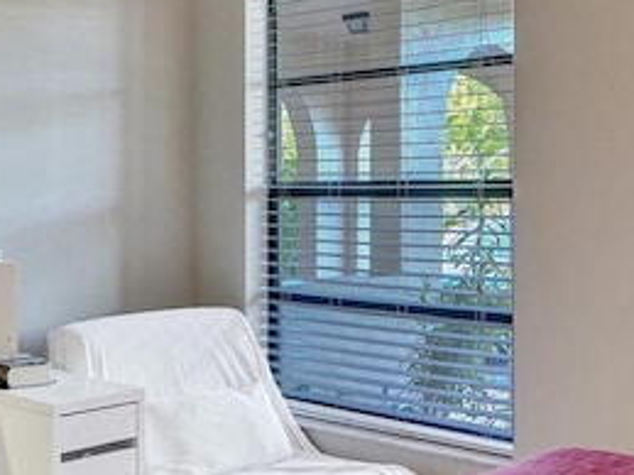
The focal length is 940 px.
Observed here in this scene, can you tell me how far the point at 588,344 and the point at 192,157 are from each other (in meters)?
1.83

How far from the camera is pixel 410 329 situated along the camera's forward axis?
11.3ft

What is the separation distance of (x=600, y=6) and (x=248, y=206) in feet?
5.18

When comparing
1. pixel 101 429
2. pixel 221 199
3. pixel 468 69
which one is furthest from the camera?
pixel 221 199

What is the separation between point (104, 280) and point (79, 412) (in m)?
1.08

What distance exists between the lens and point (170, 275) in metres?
3.91

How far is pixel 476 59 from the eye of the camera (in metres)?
3.22

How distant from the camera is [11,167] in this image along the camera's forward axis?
129 inches

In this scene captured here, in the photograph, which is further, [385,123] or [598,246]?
[385,123]

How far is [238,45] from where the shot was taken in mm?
3812

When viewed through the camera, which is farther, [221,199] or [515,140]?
[221,199]

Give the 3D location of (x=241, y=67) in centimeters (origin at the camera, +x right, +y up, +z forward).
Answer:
(-32, 70, 381)

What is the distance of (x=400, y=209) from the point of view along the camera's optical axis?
11.3 ft

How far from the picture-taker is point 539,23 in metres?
3.01

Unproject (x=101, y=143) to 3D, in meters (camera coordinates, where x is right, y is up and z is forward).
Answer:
(-0.85, 0.37, 3.60)

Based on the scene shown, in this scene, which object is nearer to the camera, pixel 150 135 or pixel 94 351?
pixel 94 351

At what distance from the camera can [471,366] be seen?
10.7ft

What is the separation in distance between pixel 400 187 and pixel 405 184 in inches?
0.9

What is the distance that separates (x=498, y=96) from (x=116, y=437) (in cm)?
165

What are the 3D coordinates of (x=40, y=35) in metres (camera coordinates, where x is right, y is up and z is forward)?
(-1.02, 0.75, 3.36)

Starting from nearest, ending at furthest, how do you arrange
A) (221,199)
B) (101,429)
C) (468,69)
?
(101,429) < (468,69) < (221,199)

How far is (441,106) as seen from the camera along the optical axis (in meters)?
3.32

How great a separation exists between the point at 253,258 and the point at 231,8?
1.04 meters
